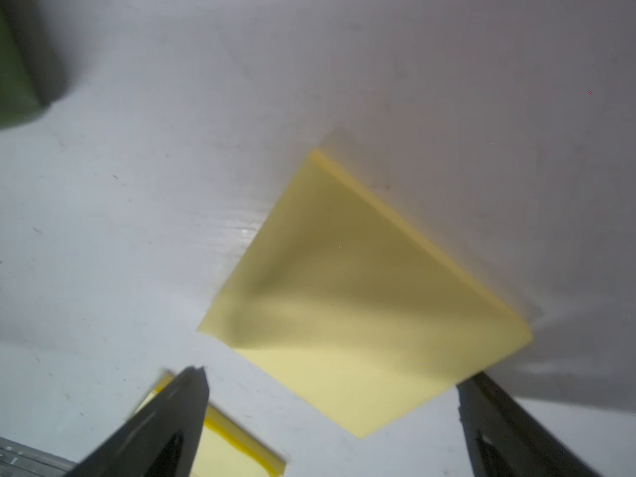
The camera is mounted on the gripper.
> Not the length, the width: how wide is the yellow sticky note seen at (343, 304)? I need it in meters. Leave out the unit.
0.079
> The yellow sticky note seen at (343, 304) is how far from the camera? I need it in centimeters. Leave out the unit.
9.1
